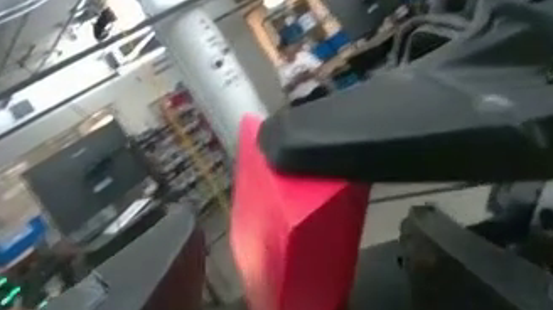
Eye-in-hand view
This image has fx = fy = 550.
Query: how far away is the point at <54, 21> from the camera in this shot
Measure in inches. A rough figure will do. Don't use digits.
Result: One hundred eighty-five inches
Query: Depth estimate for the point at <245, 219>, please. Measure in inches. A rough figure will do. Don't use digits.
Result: Four inches
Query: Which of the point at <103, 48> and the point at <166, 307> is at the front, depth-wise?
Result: The point at <166, 307>
